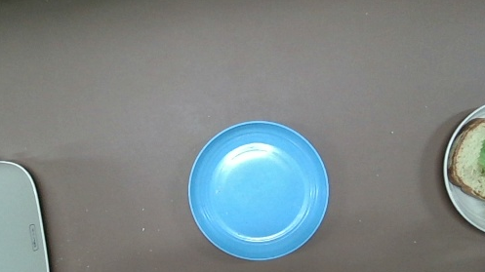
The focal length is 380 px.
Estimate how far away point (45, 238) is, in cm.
57.5
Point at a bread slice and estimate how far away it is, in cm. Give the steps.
Location: (466, 174)
Edge pixels: (470, 194), (478, 118)
Apparent size = sqrt((478 - 470)**2 + (194 - 118)**2) = 76 px
Real size ~ 10.8 cm
Depth = focal length * real size / apparent size = 380 * 10.8 / 76 = 54.0 cm
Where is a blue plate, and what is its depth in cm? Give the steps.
Location: (259, 191)
Edge pixels: (209, 141), (308, 240)
Apparent size = sqrt((308 - 209)**2 + (240 - 141)**2) = 140 px
Real size ~ 19.9 cm
Depth = focal length * real size / apparent size = 380 * 19.9 / 140 = 54.0 cm
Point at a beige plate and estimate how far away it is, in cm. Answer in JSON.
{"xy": [480, 213], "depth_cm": 54.1}
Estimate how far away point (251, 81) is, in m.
0.56
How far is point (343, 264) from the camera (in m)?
0.56
